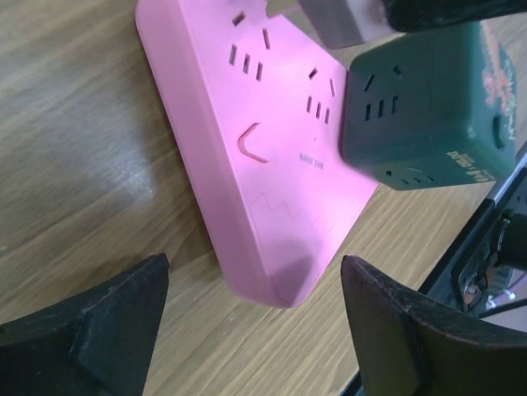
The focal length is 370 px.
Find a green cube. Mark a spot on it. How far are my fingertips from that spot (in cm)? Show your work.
Where the fingertips would meet: at (254, 262), depth: about 14.9 cm
Green cube: at (426, 109), depth: about 14.0 cm
Ahead = object depth - fingertip depth = 14.0 - 14.9 = -0.9 cm
Right of the fingertips: about 6.6 cm
Down from the fingertips: about -6.0 cm
Total distance = sqrt(ahead^2 + right^2 + down^2) = sqrt((-0.9)^2 + 6.6^2 + (-6.0)^2) = 9.0 cm
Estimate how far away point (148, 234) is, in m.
0.159
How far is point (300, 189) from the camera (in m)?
0.153
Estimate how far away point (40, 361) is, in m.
0.068
